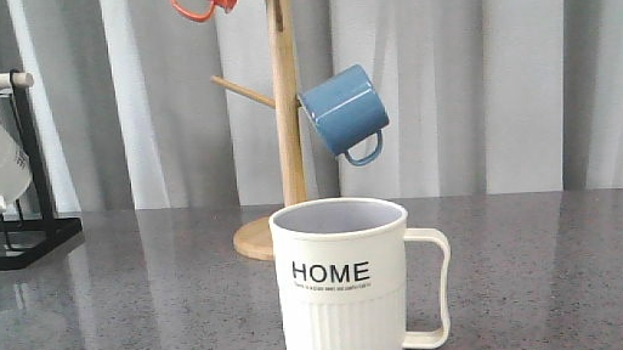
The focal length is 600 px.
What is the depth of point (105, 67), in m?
0.750
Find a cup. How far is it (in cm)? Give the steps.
Location: (345, 108)
Opposite edges: (320, 135), (381, 103)
Span in pixels = sqrt((381 - 320)^2 + (135 - 103)^2) = 69 px
Actual span ≈ 6.7 cm
Depth = focal length * actual span / span in pixels = 600 * 6.7 / 69 = 58.3 cm
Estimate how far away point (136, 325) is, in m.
0.454
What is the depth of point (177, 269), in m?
0.563
